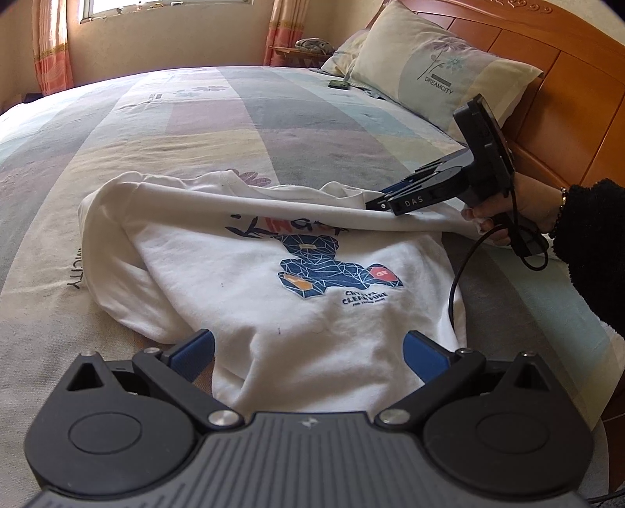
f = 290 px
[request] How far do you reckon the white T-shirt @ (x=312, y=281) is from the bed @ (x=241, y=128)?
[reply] 15.9 inches.
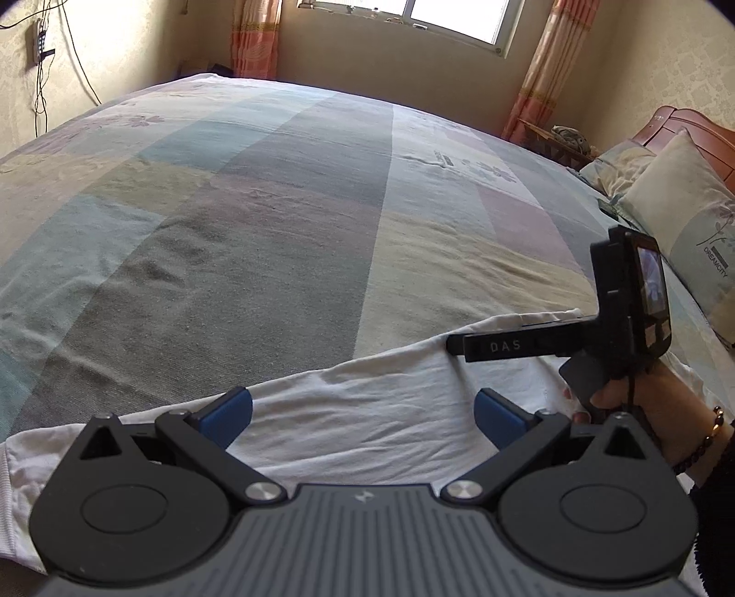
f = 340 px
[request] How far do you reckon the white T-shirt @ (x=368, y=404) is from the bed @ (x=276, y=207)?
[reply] 10.6 inches.
